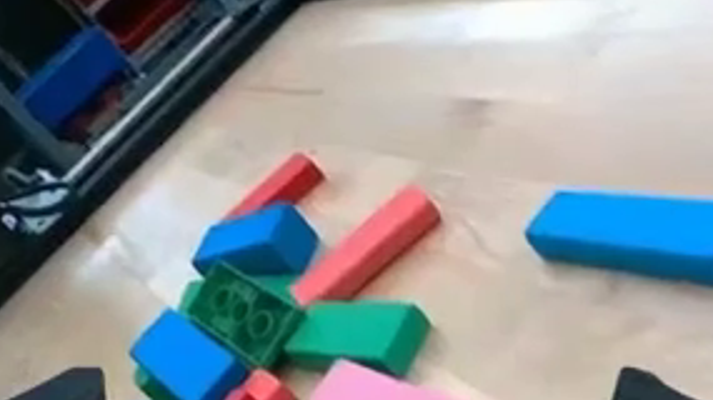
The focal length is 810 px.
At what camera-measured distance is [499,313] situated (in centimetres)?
30.9

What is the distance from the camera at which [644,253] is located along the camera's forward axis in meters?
0.271

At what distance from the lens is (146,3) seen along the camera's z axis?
376.0 centimetres

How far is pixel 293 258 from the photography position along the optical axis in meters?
0.410

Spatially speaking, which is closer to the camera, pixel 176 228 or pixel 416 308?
pixel 416 308

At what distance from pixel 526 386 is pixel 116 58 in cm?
350.9

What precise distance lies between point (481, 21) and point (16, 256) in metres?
0.442

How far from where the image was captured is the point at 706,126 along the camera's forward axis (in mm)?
320

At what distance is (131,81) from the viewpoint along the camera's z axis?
356.5 centimetres

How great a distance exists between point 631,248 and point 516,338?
51 mm

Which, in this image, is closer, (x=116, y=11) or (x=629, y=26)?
(x=629, y=26)

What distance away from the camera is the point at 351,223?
0.423 metres

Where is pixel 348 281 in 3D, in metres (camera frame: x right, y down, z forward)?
(-0.004, 0.037, 0.366)

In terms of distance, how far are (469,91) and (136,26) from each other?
3.559 metres

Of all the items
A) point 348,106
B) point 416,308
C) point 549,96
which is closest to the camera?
point 416,308

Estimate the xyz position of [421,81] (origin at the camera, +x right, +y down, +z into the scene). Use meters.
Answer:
(0.038, -0.071, 0.502)

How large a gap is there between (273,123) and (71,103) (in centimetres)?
313.1

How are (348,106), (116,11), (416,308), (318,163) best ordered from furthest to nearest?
(116,11)
(348,106)
(318,163)
(416,308)

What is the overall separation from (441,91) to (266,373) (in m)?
0.209

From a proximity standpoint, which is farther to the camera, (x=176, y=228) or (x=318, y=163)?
(x=176, y=228)

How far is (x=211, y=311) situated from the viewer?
1.253ft

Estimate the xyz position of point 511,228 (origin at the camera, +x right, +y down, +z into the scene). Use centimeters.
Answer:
(6.3, 1.2, 34.3)

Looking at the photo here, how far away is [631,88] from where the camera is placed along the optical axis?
36.7 cm
